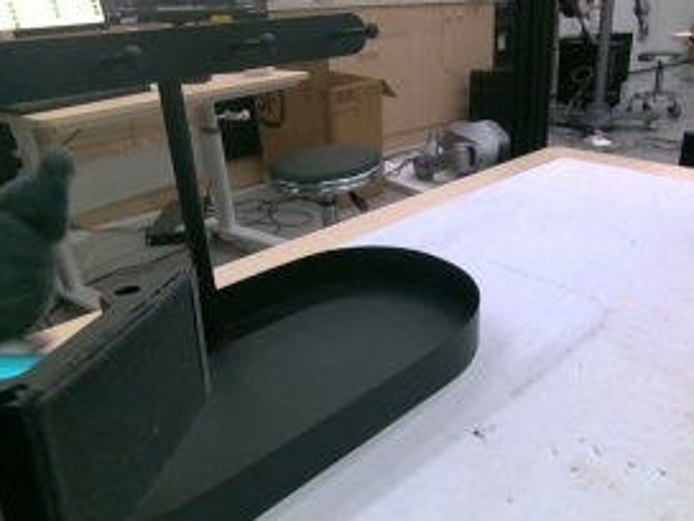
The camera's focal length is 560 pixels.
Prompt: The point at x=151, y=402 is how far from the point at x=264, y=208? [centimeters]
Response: 245.0

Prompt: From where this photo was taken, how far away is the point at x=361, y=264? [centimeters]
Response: 43.4

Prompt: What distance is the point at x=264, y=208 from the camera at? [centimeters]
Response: 249.5

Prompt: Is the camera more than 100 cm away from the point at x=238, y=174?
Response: Yes.

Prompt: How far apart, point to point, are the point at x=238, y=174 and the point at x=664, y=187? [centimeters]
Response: 221.4

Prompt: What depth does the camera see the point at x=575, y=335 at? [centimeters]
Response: 34.9

